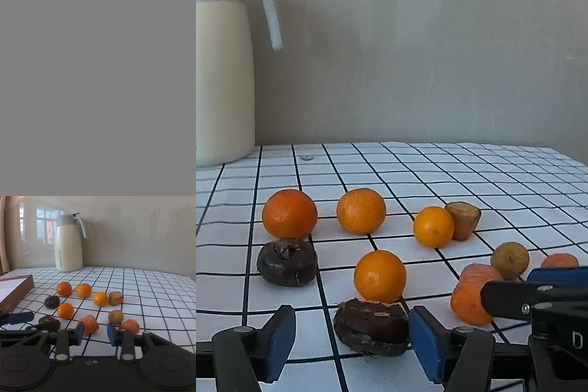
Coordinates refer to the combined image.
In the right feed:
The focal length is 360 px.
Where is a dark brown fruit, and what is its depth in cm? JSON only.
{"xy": [372, 328], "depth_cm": 13.9}
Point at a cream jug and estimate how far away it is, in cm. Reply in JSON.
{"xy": [208, 65], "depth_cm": 38.7}
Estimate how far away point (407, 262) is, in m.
0.26
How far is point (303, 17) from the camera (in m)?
0.49
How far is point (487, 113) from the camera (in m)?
0.62
